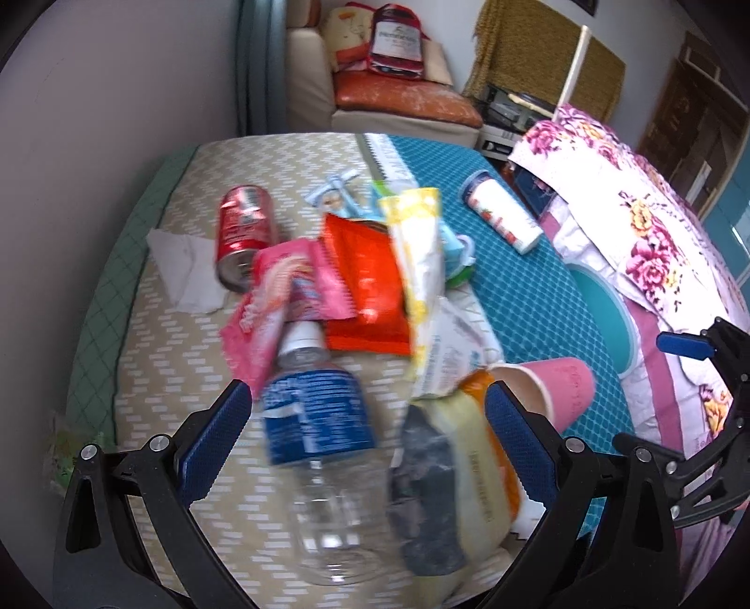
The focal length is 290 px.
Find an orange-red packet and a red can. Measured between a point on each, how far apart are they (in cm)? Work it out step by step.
Orange-red packet: at (360, 252), depth ≈ 20.9 cm
Red can: at (246, 212), depth ≈ 22.6 cm
Offset across the image ≈ 10.9 cm
Depth offset = 22.6 - 20.9 = 1.7 cm
Straight-line distance = sqrt(offset across the image^2 + depth offset^2) = sqrt(10.9^2 + 1.7^2) = 11.0 cm
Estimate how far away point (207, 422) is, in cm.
7.4
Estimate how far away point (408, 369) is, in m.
0.22
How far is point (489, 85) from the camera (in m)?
1.24
